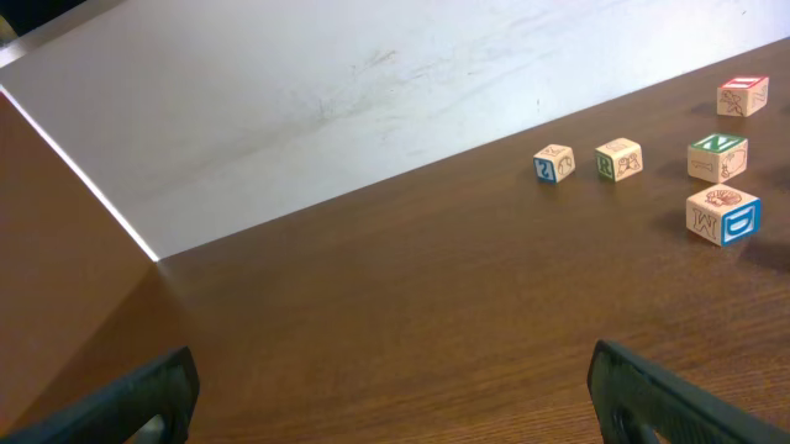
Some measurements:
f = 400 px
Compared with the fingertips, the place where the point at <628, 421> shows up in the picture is lower.
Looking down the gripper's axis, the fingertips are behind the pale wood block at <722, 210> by 7.3 inches.
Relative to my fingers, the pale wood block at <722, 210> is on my right.
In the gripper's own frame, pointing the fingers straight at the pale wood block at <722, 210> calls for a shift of 9.1 inches right and 1.7 inches down.
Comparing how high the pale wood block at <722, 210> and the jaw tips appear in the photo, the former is higher.
